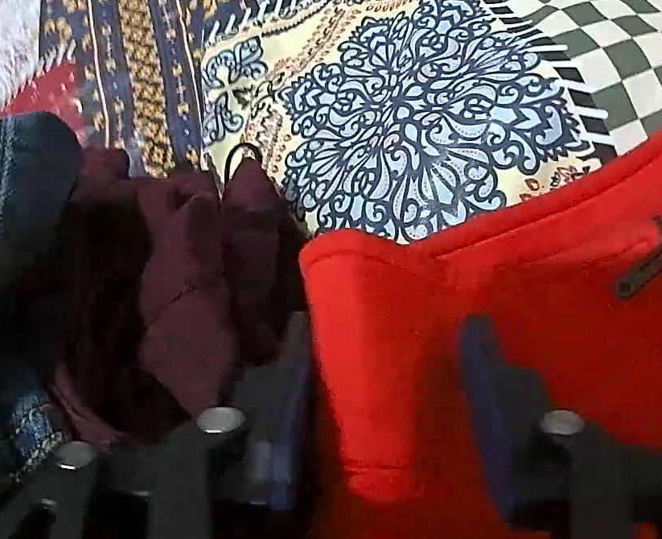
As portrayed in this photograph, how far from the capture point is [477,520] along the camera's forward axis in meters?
0.092

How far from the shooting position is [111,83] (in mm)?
283

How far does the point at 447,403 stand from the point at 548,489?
37 mm

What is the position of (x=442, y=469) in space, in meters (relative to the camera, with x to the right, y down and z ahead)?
(0.022, 0.041, 0.093)

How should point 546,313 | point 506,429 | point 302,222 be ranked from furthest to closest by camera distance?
point 302,222 → point 546,313 → point 506,429

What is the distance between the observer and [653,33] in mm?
137

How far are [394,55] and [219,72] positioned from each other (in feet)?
0.339

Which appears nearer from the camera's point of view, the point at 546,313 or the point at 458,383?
the point at 458,383

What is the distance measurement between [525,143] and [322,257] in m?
0.080

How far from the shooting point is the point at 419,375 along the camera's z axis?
0.326 ft

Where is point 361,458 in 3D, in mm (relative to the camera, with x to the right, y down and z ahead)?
(5, 36, 89)

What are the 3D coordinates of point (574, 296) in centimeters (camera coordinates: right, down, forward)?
(6.9, 0.9, 12.8)

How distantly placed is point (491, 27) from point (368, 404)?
150 mm

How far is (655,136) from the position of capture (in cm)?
12.7

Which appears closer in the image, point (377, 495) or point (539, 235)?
point (377, 495)

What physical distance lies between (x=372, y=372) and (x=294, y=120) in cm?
14.0

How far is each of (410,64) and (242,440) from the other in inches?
6.08

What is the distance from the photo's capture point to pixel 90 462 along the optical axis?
0.235ft

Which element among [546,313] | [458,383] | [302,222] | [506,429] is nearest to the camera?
[506,429]

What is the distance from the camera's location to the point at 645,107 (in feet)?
0.426

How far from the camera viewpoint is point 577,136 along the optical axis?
13.6cm

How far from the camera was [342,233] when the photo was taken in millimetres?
111
